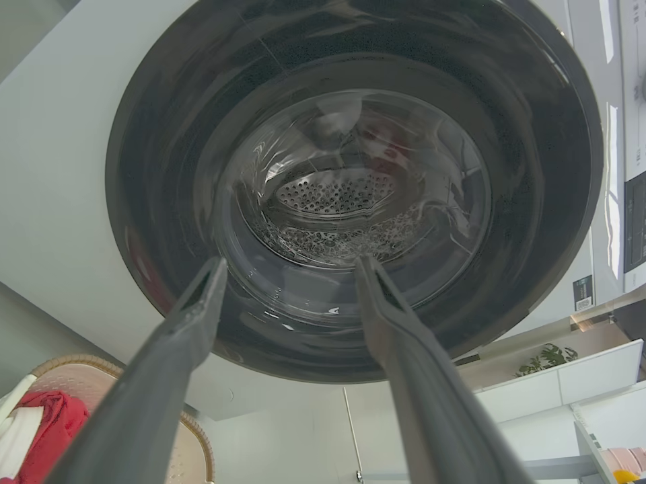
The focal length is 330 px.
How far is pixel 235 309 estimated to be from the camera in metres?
0.395

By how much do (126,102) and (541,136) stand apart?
35.7cm

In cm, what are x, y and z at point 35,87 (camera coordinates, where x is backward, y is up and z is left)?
(-26.2, 13.9, 25.4)

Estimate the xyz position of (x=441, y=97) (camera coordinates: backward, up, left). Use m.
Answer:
(-0.293, 0.123, -0.099)

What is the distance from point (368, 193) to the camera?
1.221 feet

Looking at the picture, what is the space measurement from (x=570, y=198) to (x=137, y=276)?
43.0 centimetres

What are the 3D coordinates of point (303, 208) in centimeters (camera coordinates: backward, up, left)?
(-37.9, 3.9, 2.3)

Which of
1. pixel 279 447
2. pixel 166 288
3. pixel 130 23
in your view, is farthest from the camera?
pixel 279 447

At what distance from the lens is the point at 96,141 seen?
0.287 metres

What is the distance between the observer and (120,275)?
362 mm

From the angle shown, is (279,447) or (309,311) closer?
(309,311)

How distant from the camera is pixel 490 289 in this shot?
0.392 meters

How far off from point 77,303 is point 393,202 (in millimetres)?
414

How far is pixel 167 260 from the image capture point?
337 millimetres

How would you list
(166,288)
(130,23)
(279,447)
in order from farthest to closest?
(279,447), (166,288), (130,23)

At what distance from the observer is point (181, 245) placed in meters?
0.336

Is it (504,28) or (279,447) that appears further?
(279,447)

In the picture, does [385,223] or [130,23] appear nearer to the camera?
[130,23]

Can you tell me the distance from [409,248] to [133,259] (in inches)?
12.29

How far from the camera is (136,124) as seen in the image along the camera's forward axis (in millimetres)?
275

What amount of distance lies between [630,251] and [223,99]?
531 millimetres

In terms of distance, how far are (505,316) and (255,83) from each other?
0.376 m

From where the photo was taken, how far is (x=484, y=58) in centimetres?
27.1
